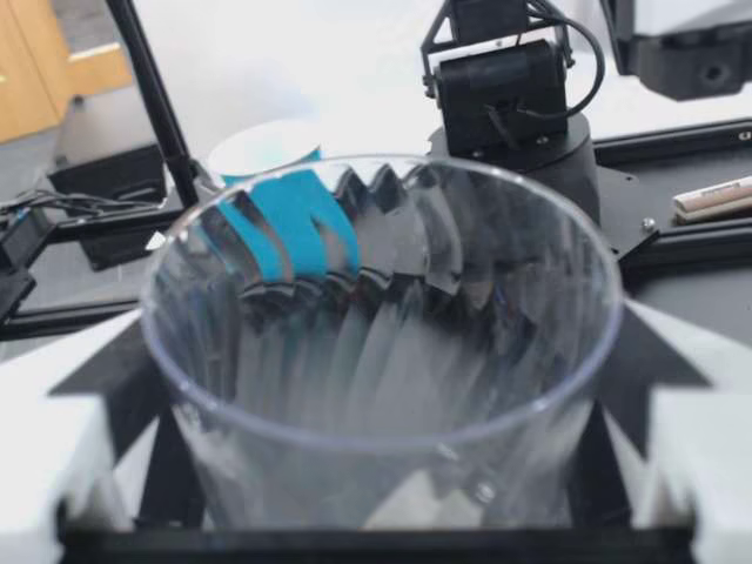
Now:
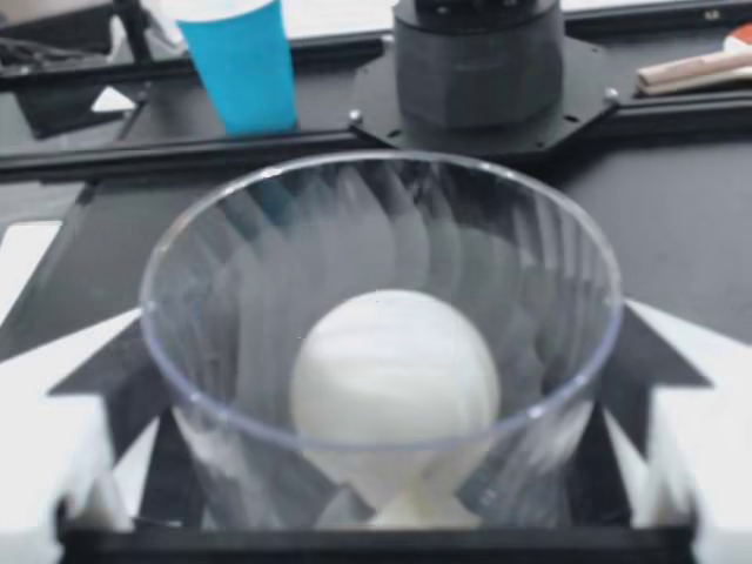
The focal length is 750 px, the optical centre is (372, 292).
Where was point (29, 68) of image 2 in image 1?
[85, 219]
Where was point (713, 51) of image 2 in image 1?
[748, 173]
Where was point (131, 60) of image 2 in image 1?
[180, 206]
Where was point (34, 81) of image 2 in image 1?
[91, 229]
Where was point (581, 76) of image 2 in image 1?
[617, 206]
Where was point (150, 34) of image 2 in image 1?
[198, 182]
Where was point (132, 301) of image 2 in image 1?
hidden
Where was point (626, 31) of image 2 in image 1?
[660, 156]
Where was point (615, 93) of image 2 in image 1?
[653, 222]
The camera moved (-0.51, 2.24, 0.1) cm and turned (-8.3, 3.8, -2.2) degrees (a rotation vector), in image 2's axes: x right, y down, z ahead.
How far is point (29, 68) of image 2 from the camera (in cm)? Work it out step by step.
Match in image 1: (85, 219)
Lens distortion: small
With the camera's turn undone = (85, 219) rotated by (8.3, -3.8, 2.2) degrees = (23, 90)
Shift in y = 90 - 68 = 22 px
Pixels from centre = 90 - 292 = -202 px
Depth = (focal length * move down - pixels from centre * move ahead) / shift = (750 * 2.24 - (-202) * 0.1) / 22 = (1680 - (-20.2)) / 22 = 1700.2 / 22 = 77.3 cm
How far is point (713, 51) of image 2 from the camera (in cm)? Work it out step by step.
Match in image 1: (748, 173)
Lens distortion: small
With the camera's turn undone = (748, 173) rotated by (8.3, -3.8, 2.2) degrees = (705, 78)
Shift in y = 78 - 51 = 27 px
Pixels from centre = 78 - 292 = -214 px
Depth = (focal length * move down - pixels from centre * move ahead) / shift = (750 * 2.24 - (-214) * 0.1) / 27 = (1680 - (-21.4)) / 27 = 1701.4 / 27 = 63.0 cm
